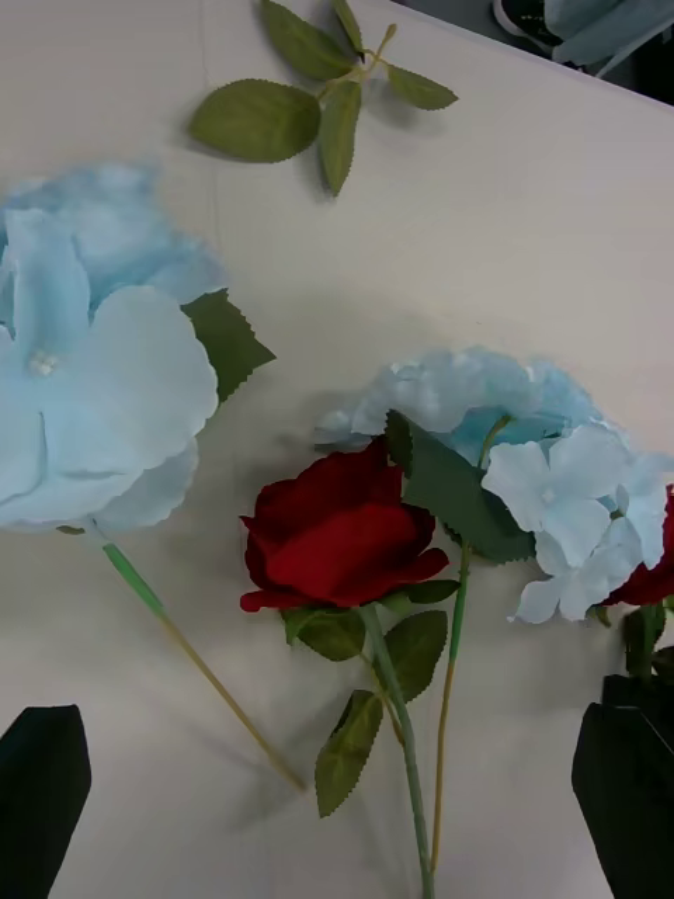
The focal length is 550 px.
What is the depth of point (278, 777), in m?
0.262
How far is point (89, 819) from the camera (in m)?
0.225
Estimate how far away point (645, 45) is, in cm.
167.9
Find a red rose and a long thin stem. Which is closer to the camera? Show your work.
Red rose: at (340, 528), depth ~ 20.8 cm
Long thin stem: at (371, 620), depth ~ 25.7 cm
Comparison: 20.8 < 25.7
Closer to the camera: red rose
